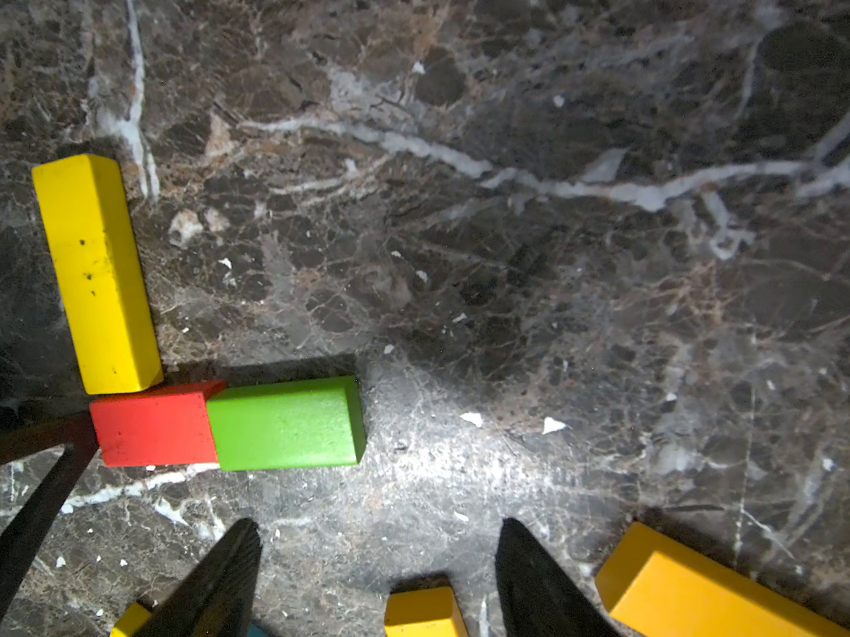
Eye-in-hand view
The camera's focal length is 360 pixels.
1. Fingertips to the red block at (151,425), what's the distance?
Roughly 11.3 cm.
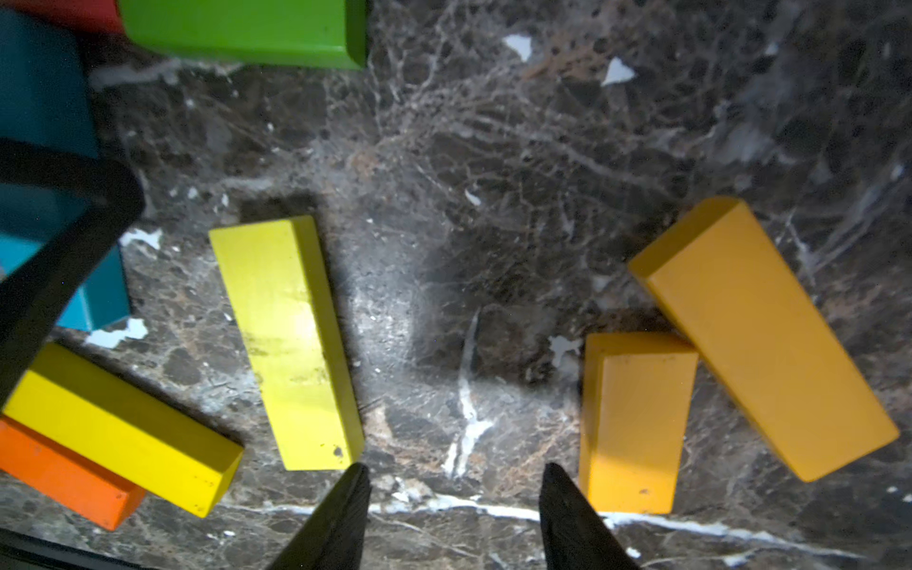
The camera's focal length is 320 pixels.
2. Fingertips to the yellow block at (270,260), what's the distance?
Roughly 8.2 cm.
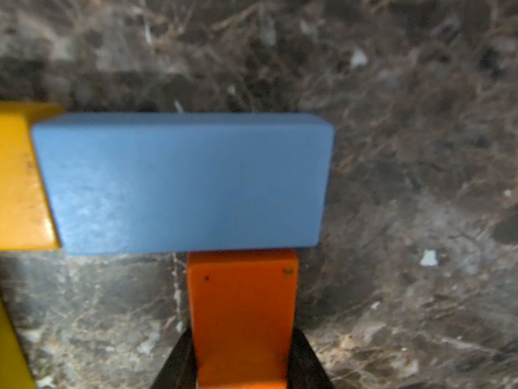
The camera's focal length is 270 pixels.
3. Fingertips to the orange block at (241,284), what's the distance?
Roughly 3.4 cm.
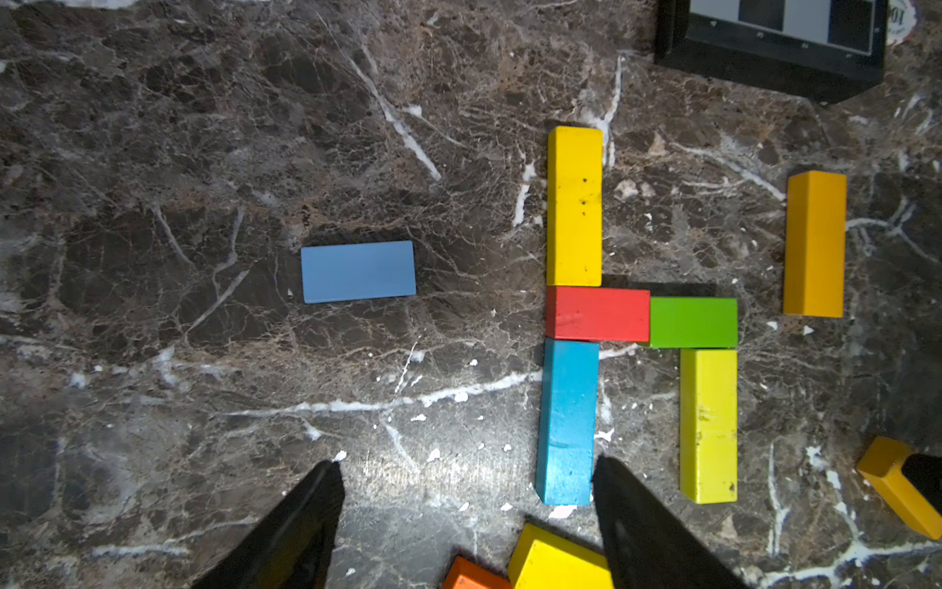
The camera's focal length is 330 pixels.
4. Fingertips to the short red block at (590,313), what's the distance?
Roughly 13.1 cm.
